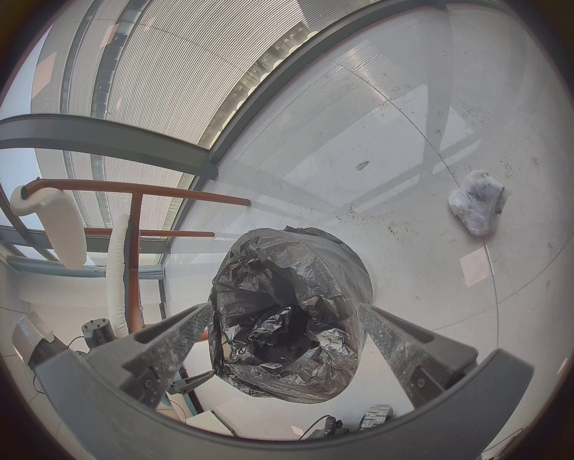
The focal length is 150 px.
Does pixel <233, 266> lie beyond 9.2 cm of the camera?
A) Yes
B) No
A) Yes
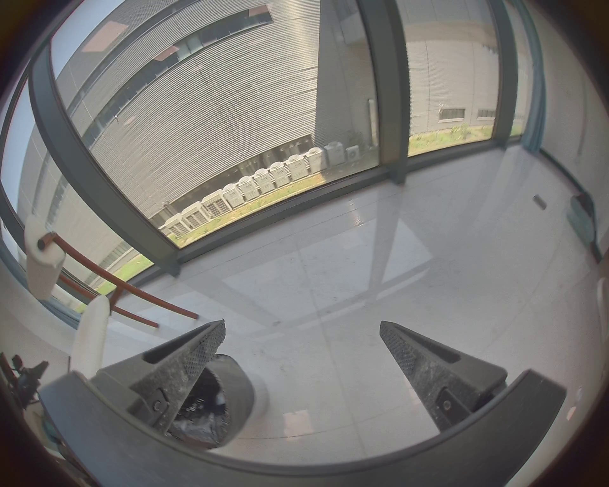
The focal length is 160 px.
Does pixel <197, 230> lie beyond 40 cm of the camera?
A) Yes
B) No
A) Yes
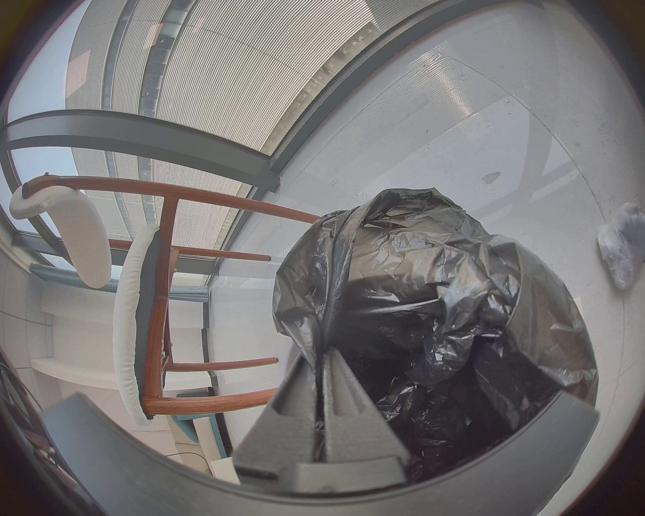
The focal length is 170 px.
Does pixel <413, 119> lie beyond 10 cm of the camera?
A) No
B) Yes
B) Yes
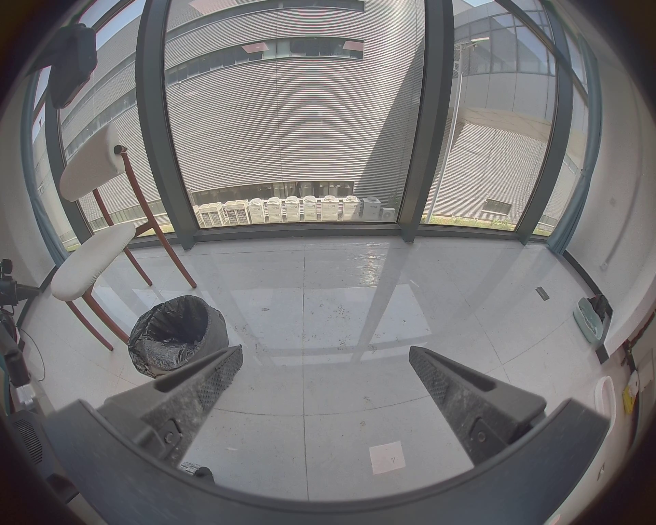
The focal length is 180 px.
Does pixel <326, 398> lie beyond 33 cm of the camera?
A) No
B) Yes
B) Yes
